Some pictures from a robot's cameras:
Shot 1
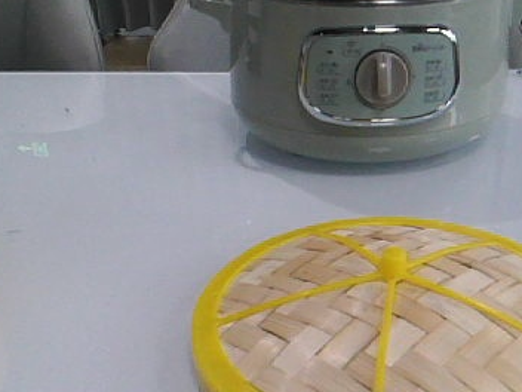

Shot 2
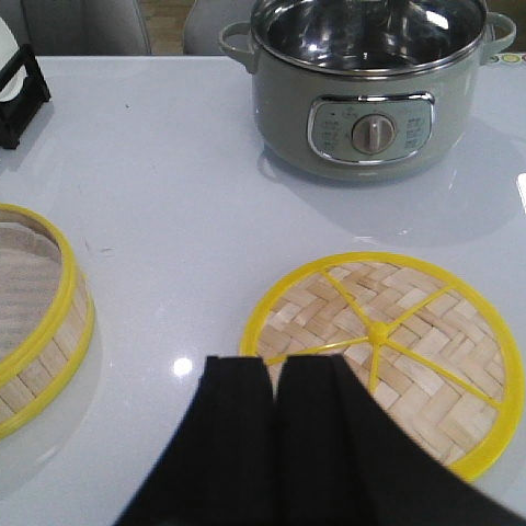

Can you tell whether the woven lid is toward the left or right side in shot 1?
right
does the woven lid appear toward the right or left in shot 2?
right
